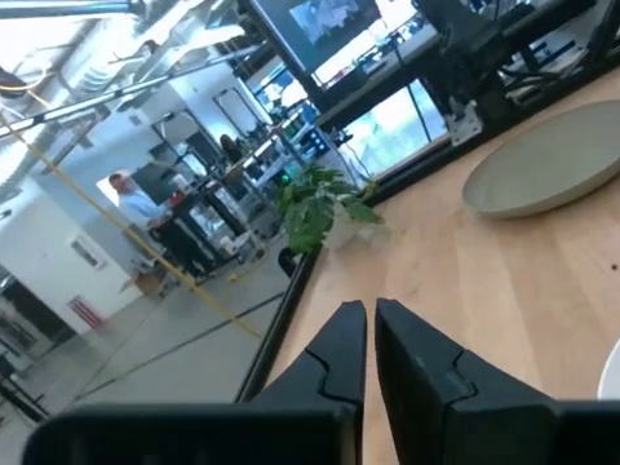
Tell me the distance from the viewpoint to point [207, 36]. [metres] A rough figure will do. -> 3.98 metres
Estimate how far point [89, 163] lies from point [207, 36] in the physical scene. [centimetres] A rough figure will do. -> 160 centimetres
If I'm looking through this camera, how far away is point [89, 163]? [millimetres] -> 3806 millimetres
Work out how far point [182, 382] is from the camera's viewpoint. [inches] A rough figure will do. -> 101 inches
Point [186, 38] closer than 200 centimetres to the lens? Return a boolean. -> false
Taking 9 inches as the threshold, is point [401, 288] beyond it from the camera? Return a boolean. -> true
